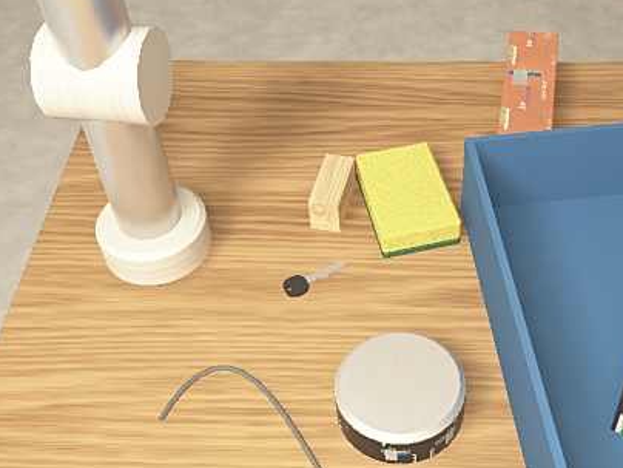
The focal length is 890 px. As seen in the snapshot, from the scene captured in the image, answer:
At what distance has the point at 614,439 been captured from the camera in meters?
0.561

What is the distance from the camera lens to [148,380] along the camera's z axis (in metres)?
0.628

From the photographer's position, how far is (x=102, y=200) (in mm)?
755

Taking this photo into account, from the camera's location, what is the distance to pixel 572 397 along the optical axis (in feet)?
1.917

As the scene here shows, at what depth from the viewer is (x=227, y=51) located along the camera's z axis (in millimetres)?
2453

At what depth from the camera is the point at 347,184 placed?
2.339ft

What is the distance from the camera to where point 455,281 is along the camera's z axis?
665mm

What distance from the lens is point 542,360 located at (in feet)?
1.990

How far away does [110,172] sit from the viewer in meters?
0.625
